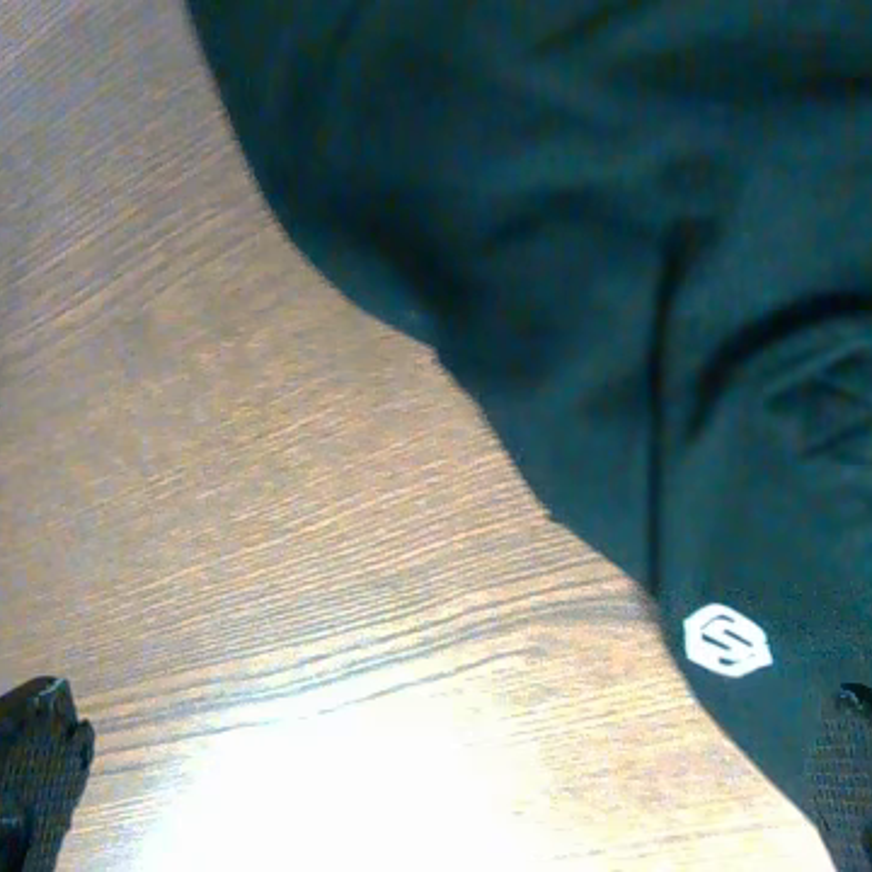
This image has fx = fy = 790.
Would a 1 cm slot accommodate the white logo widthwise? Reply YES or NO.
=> NO
